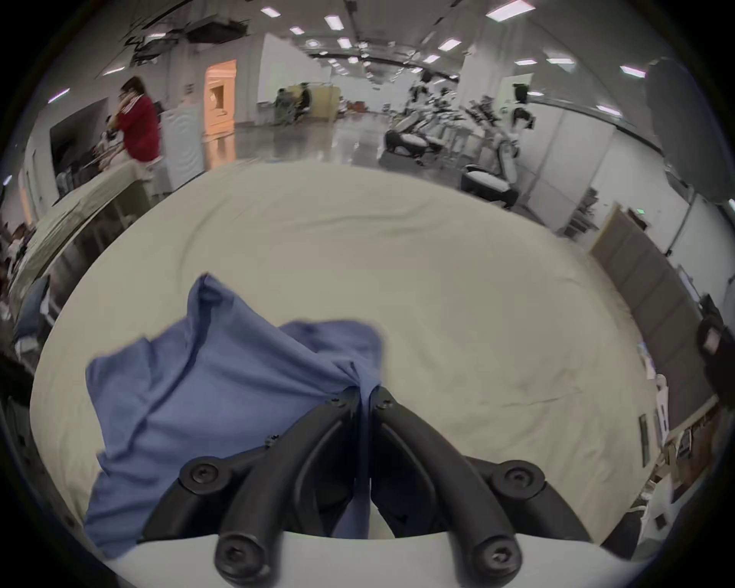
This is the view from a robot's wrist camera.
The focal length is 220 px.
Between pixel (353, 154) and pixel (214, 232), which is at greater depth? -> Pixel (353, 154).
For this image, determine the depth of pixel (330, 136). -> 3.84 metres.
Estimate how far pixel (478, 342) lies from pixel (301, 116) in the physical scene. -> 7.79 metres.
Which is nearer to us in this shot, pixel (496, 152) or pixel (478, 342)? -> Pixel (478, 342).
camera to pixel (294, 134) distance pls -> 3.77 metres.
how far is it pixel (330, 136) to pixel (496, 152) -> 3.50 metres.
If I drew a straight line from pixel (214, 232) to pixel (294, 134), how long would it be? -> 5.03 metres.
